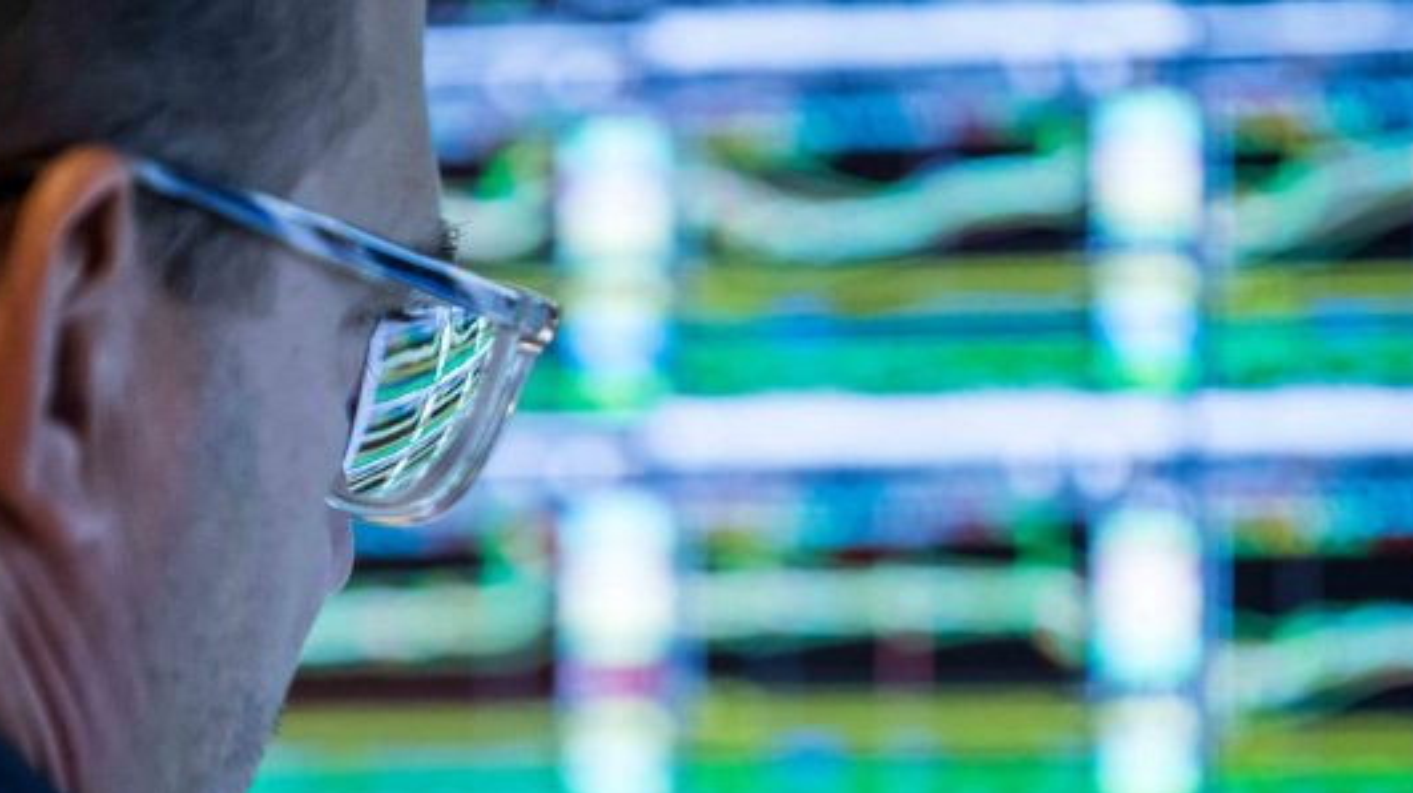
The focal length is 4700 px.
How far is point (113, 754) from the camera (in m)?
0.757
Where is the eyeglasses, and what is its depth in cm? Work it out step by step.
Pixel: (411, 352)
Opposite edges: (150, 160), (490, 453)
Apparent size = sqrt((490 - 150)^2 + (453 - 160)^2) = 449 px
True size ≈ 7.9 cm
Depth = focal length * true size / apparent size = 4700 * 7.9 / 449 = 82.7 cm
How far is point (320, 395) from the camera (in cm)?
77.8
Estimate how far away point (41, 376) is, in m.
0.701
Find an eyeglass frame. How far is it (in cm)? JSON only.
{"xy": [328, 251], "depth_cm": 76.0}
